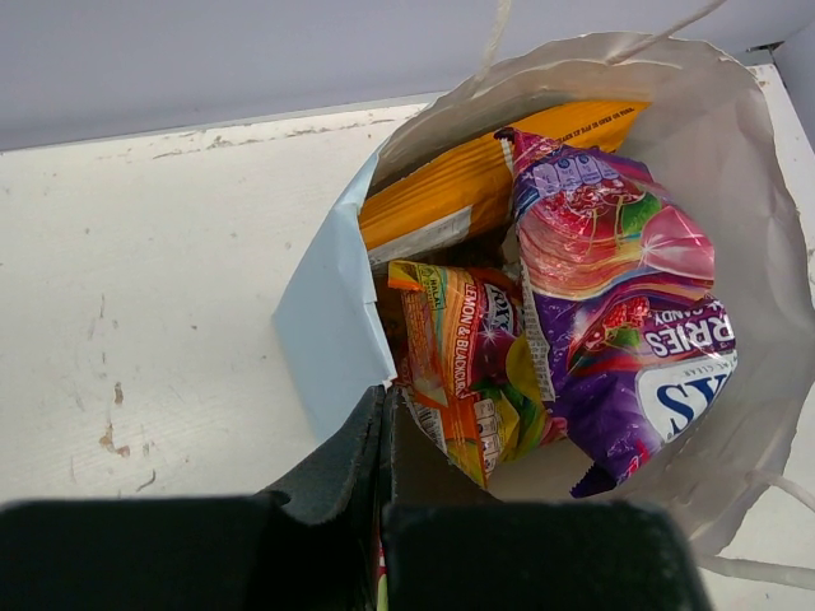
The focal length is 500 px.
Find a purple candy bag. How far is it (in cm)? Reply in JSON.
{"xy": [632, 343], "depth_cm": 17.9}
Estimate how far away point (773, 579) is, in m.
0.451
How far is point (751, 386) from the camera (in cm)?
21.8
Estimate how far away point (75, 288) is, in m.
0.361
